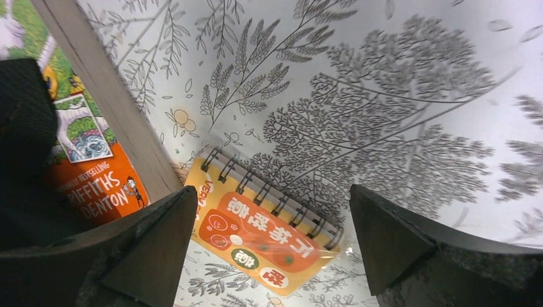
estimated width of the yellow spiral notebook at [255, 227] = 10 cm.
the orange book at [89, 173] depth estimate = 17 cm.
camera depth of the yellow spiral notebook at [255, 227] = 18 cm.
